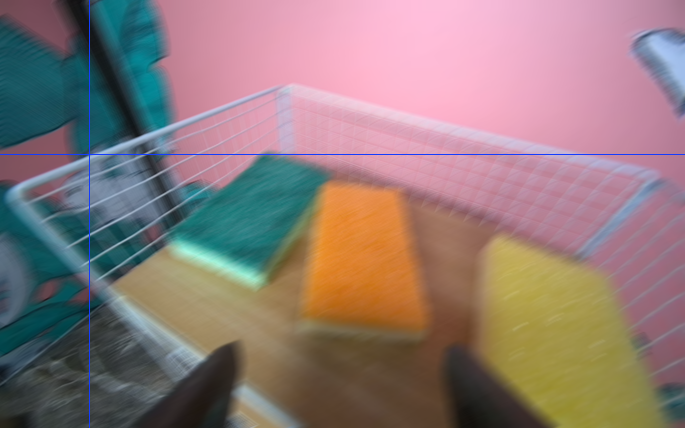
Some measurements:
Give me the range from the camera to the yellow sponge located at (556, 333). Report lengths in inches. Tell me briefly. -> The depth is 5in.
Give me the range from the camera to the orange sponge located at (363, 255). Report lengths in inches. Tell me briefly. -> Roughly 6in from the viewpoint.
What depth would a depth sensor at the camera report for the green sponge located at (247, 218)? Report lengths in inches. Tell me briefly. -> 7in.
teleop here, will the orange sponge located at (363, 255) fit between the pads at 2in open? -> No
